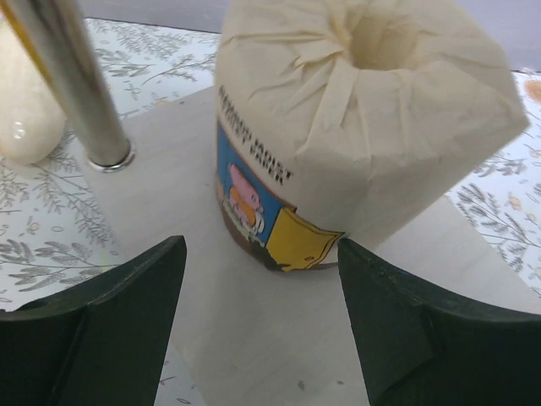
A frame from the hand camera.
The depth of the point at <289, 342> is 7 in.
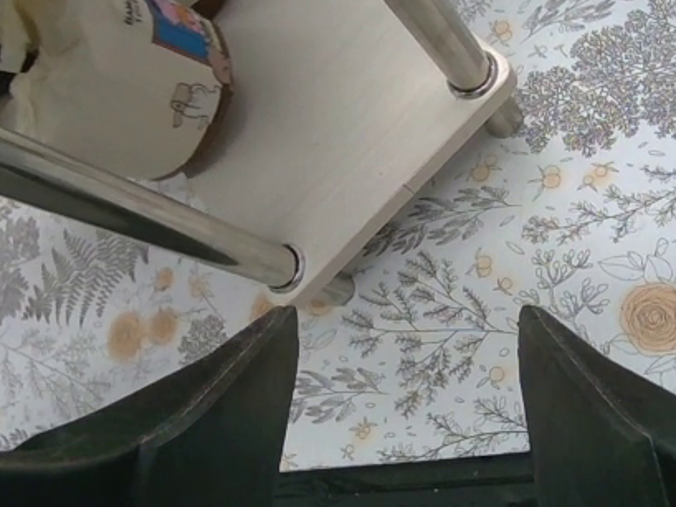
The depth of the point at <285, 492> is 17 in.
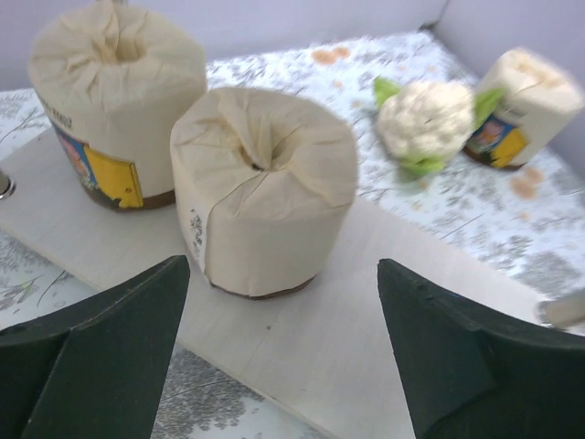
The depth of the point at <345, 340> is 11 in.
